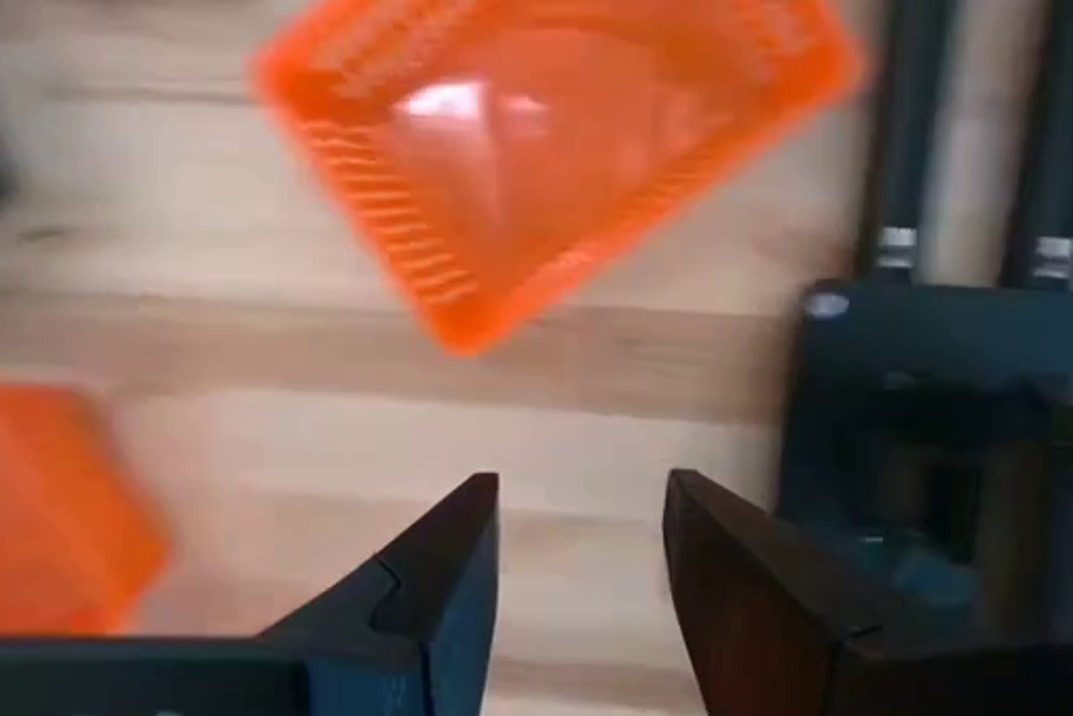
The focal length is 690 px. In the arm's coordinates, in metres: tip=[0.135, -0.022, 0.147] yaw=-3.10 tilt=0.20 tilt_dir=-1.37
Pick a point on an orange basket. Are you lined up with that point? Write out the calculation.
Orange basket: pixel (514, 125)
Going straight down, the gripper lands at: (564, 364)
Offset right in the picture ≈ -0.019 m
Offset up in the picture ≈ 0.090 m
Picture right, in the arm's axes = (cos(yaw), sin(yaw)) = (cos(-3.10), sin(-3.10)) = (-0.999, -0.042)
Picture up, in the arm's axes = (-sin(yaw), cos(yaw)) = (0.042, -0.999)
Move = offset right × picture right + offset up × picture up = -0.019 × (-0.999, -0.042) + 0.090 × (0.042, -0.999) = (0.023, -0.089) m
New position = tip + move = (0.135, -0.022) + (0.023, -0.089) = (0.158, -0.111) m
Distance to move = √(0.023² + (-0.089)²) = 0.092 m
Lined up (within 0.02 m)? 0.092 ≥ 0.02, so no
